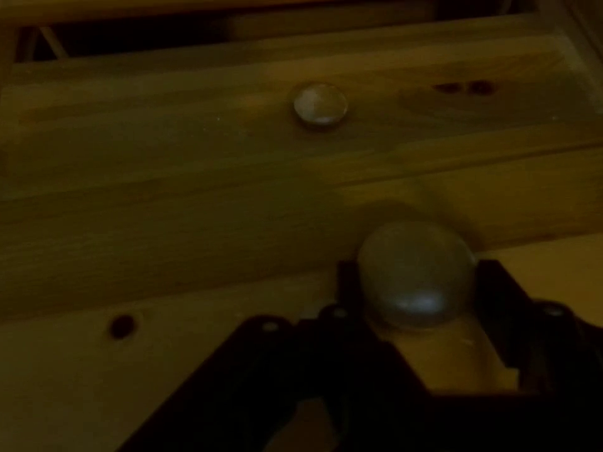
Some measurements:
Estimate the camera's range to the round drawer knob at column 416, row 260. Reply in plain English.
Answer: The distance from the camera to the round drawer knob at column 416, row 260 comes out to 0.164 m.
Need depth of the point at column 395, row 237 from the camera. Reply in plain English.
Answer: Seen from the camera, the point at column 395, row 237 lies at a depth of 0.170 m.
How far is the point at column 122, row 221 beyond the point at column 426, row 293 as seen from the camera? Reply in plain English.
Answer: The distance from the camera to the point at column 122, row 221 exceeds that to the point at column 426, row 293 by 0.031 m.
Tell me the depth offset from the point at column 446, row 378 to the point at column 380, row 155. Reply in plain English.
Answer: The front-to-back separation from the point at column 446, row 378 back to the point at column 380, row 155 is 0.044 m.
